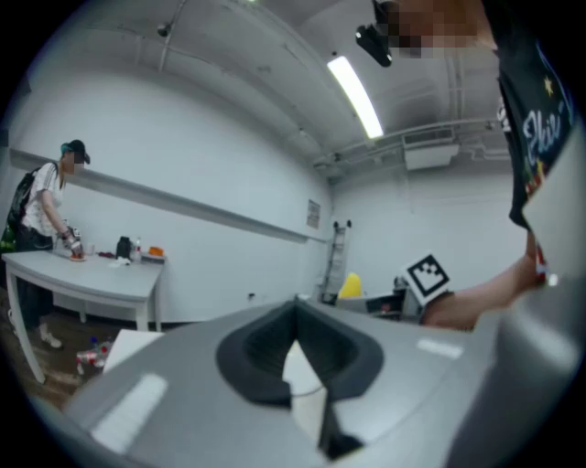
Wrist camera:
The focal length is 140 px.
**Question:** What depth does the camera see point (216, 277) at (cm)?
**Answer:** 154

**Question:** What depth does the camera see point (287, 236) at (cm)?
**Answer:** 240

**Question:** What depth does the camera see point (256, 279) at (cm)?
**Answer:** 195

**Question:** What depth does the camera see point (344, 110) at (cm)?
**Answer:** 167

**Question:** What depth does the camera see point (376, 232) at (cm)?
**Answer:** 254

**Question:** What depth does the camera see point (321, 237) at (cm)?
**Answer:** 302

